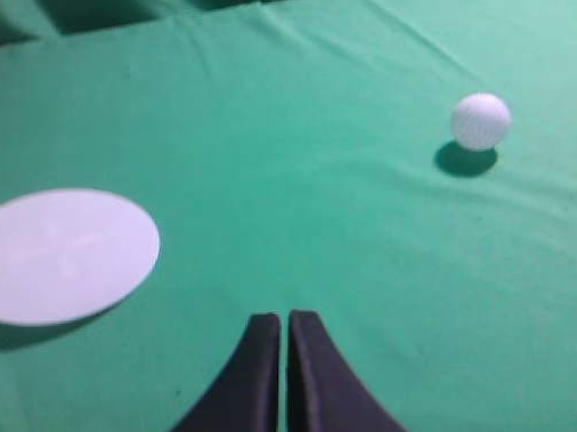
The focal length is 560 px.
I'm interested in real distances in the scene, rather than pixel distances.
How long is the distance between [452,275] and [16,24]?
567 mm

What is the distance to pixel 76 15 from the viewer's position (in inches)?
26.49

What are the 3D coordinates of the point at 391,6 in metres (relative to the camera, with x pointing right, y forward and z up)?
(0.122, 0.665, 0.248)

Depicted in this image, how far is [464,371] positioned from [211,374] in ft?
0.397

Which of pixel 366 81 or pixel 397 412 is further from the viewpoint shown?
pixel 366 81

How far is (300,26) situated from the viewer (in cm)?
63.0

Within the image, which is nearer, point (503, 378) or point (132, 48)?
point (503, 378)

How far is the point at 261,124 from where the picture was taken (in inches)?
18.27

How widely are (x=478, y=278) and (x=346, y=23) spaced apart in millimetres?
406

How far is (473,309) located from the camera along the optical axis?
0.981ft

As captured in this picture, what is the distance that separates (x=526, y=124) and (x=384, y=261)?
193 millimetres

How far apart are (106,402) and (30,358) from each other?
0.054 metres

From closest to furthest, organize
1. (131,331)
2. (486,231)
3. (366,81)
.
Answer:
1. (131,331)
2. (486,231)
3. (366,81)

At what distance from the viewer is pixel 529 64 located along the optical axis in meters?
0.521

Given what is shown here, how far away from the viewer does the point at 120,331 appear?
29.9 cm

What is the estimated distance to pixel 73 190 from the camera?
387mm

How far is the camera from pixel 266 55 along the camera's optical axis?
57.6 cm

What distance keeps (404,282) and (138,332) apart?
14.8cm

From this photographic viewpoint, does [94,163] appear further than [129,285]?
Yes

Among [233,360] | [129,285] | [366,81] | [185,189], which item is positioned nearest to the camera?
[233,360]

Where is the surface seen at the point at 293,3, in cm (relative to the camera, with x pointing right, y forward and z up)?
(0.6, 69.3, 26.2)

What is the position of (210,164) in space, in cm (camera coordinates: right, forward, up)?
(-5.9, 42.1, 3.9)

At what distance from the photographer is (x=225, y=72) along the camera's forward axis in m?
0.547
